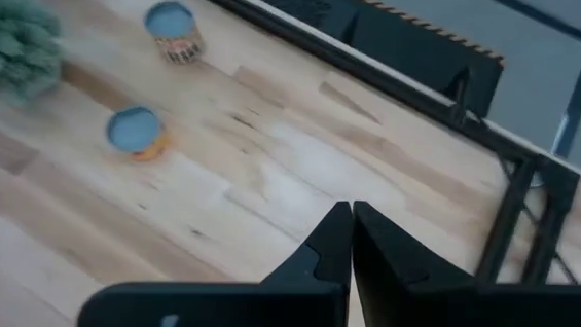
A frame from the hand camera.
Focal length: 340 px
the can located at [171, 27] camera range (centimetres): 45
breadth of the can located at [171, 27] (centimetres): 6
